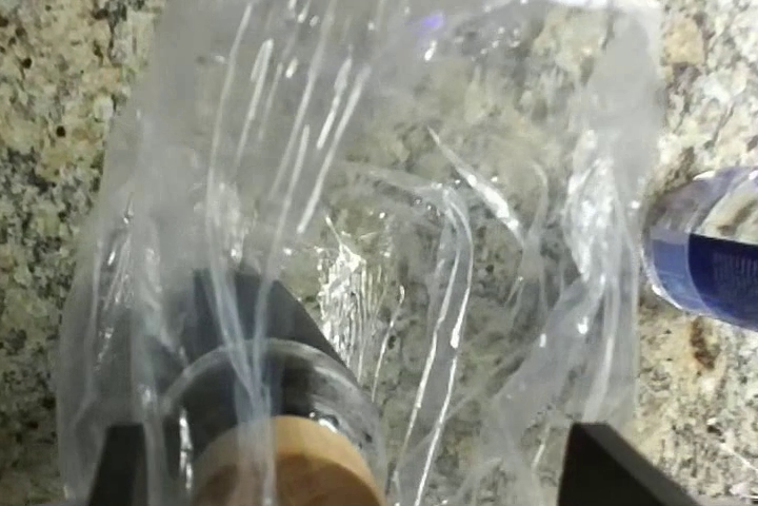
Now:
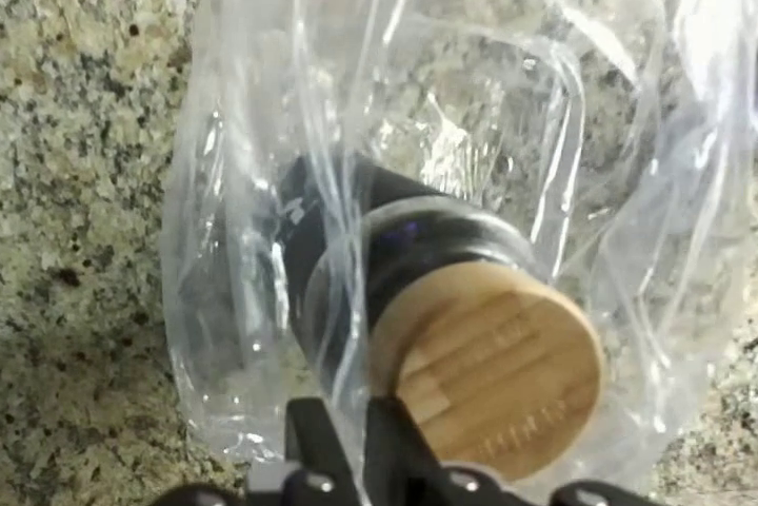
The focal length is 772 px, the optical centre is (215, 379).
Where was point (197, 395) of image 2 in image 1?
hidden
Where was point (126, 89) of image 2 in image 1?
[50, 184]
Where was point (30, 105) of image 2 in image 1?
out of view
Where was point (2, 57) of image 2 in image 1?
out of view
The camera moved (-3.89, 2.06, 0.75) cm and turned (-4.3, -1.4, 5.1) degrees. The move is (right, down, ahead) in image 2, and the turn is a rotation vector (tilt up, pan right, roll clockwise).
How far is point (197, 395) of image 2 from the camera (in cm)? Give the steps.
Match in image 1: hidden, so can't triangulate
Depth by eye ≈ 39.9 cm
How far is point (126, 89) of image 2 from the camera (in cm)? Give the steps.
Match in image 1: (50, 184)
Lens distortion: small
Without the rotation = (50, 184) rotated by (4.3, 1.4, -5.1) degrees = (47, 137)
Disparity in x = 47 - 126 = -79 px
Pixels from centre = 47 - 215 = -168 px
Depth = (focal length · move right - pixels from centre · move ahead) / disparity = (772 · (-3.89) - (-168) · 0.75) / (-79) = (-3003.08 - (-126)) / (-79) = -2877.08 / (-79) = 36.4 cm
